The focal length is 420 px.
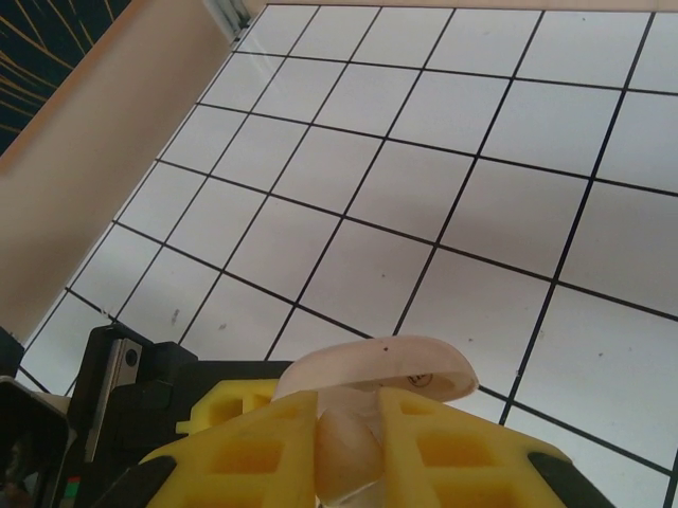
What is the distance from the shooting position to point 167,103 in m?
0.634

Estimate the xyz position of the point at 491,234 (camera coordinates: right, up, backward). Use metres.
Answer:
(0.132, 0.021, -0.362)

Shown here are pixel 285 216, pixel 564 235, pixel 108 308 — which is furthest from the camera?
pixel 108 308

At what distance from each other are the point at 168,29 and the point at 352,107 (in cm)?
33.2

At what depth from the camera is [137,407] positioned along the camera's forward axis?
12.9cm

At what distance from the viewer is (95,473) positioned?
0.121 m

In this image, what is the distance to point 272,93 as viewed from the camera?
543 mm

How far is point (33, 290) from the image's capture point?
55.3 centimetres

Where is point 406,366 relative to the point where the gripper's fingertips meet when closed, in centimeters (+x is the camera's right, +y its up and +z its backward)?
(1.4, 0.8, -0.7)

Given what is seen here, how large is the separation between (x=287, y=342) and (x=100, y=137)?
41.4cm

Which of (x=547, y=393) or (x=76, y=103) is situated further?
(x=76, y=103)

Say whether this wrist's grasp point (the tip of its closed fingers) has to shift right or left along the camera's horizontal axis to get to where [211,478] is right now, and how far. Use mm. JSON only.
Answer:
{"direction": "left", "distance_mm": 20}

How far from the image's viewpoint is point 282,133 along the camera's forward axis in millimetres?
505

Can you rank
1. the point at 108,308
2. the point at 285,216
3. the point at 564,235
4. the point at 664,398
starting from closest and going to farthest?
the point at 664,398 → the point at 564,235 → the point at 285,216 → the point at 108,308

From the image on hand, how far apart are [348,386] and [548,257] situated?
11.46 inches

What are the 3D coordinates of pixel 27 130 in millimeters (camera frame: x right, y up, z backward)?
(-376, 154, -500)

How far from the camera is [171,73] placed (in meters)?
0.625

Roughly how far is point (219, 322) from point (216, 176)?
0.628ft

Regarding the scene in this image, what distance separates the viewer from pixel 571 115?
0.384 metres

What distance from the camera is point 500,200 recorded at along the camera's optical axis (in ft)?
1.222

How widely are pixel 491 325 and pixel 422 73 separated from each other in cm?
29.8

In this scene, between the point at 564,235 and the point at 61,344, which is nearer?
the point at 564,235

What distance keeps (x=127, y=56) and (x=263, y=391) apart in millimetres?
606

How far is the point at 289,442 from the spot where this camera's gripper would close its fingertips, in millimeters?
28

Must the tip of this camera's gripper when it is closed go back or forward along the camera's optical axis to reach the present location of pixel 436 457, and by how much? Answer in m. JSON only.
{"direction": "back", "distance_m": 0.022}

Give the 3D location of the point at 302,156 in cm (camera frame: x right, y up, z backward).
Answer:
(-4.1, 11.7, -47.7)
